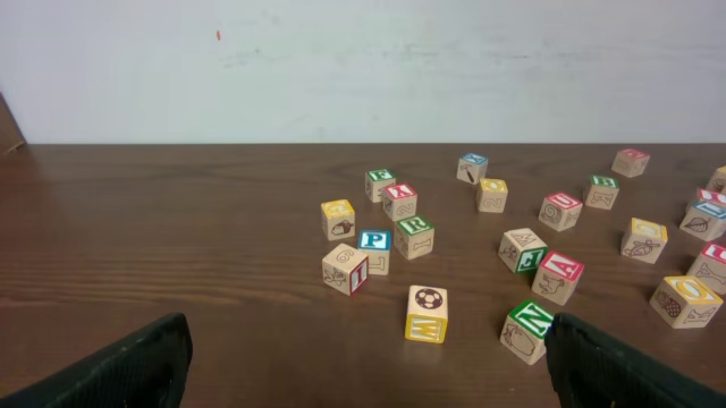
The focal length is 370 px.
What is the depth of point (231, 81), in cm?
56.4
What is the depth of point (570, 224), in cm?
41.4
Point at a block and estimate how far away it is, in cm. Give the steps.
Pixel: (686, 304)
Opposite edges: (666, 322), (701, 282)
Apparent size = √((701 - 666)² + (322 - 282)²) = 53 px
Actual size ≈ 4.3 cm
Depth = focal length · actual size / apparent size = 370 · 4.3 / 53 = 30.0 cm
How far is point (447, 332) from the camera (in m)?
0.296
